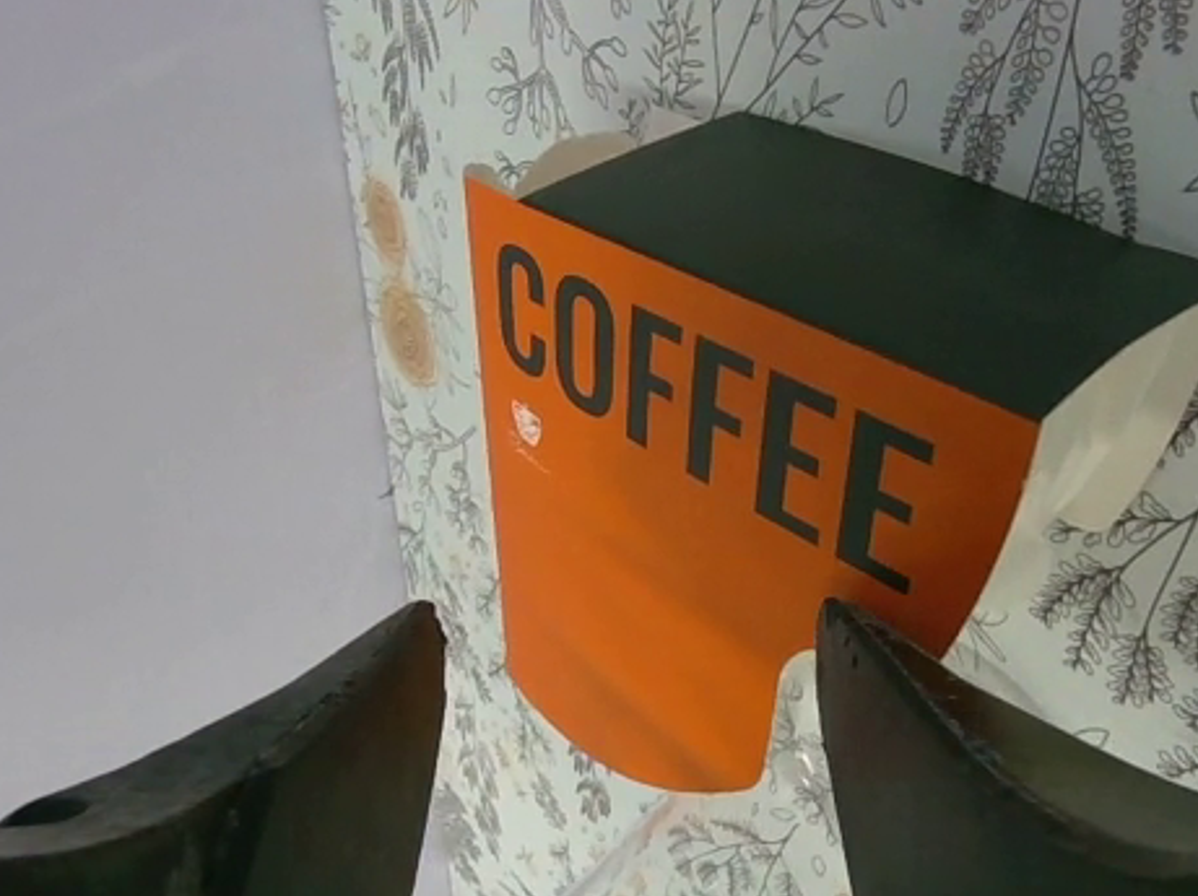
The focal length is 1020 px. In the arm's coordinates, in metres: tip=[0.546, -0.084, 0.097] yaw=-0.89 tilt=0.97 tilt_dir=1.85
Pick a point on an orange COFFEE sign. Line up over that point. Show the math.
Orange COFFEE sign: at (715, 466)
Going straight down, the gripper lands at: (744, 577)
Gap right in the image ≈ -0.007 m
Gap up in the image ≈ 0.017 m
Image right, in the arm's axes = (cos(yaw), sin(yaw)) = (cos(-0.89), sin(-0.89)) = (0.629, -0.777)
Image up, in the arm's axes = (-sin(yaw), cos(yaw)) = (0.777, 0.629)
Move = gap right × image right + gap up × image up = -0.007 × (0.629, -0.777) + 0.017 × (0.777, 0.629) = (0.009, 0.016) m
Target = tip + move = (0.546, -0.084) + (0.009, 0.016) = (0.555, -0.068) m
Length of the move = √(0.009² + 0.016²) = 0.018 m
Lined up to begin with (within 0.02 m)? 0.018 < 0.02, so yes
